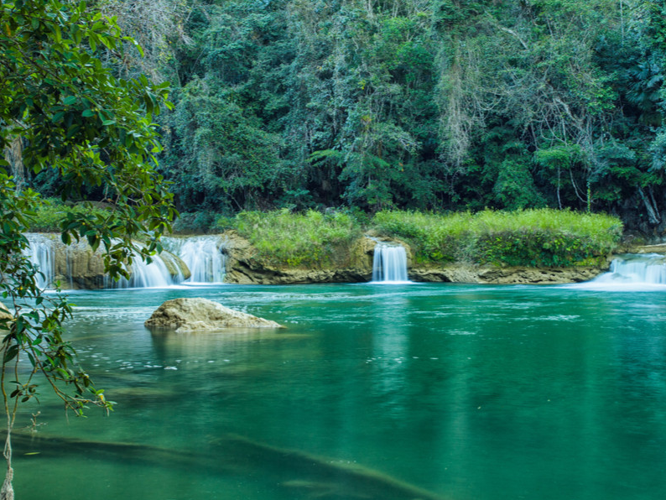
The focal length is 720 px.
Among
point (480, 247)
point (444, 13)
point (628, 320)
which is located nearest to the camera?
point (628, 320)

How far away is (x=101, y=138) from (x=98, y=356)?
6807 millimetres

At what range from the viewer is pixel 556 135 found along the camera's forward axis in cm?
2746

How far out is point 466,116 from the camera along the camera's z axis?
27.0 metres

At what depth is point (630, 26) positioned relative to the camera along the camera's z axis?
24846 millimetres

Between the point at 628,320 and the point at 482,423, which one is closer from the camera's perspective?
the point at 482,423

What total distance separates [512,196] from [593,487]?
80.8 ft

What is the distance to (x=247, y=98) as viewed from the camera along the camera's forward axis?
3208cm

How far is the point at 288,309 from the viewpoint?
599 inches

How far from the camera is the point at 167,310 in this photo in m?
11.8

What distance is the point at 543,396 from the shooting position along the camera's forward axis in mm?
7001

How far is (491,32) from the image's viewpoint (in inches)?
1102

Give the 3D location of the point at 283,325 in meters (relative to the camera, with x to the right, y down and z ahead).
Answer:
(-0.82, 1.27, 12.15)

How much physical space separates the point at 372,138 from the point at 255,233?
645 centimetres

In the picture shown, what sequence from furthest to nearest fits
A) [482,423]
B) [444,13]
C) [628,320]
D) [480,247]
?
[444,13], [480,247], [628,320], [482,423]

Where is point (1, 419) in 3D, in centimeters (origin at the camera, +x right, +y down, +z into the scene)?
(-281, 143, 625)

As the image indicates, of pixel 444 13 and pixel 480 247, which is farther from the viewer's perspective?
pixel 444 13

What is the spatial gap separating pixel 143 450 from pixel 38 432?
108cm

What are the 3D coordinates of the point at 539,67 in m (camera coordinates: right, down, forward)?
(7.79, -6.88, 26.73)

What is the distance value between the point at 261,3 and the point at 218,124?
24.3 feet

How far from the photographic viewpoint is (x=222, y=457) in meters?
5.17

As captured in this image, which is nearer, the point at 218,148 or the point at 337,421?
the point at 337,421

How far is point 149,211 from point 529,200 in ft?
85.1
